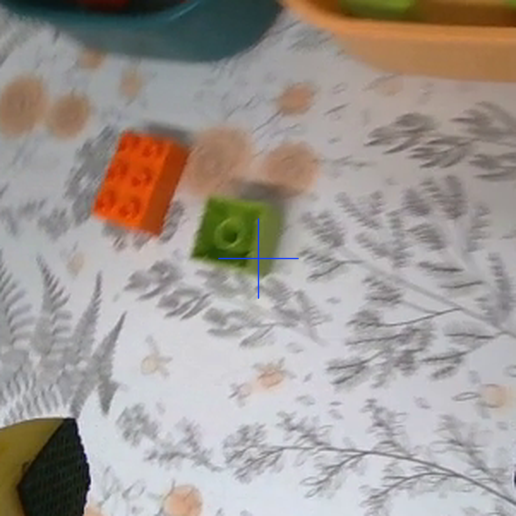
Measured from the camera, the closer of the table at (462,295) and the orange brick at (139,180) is the table.
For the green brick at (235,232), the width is 3.7 cm.
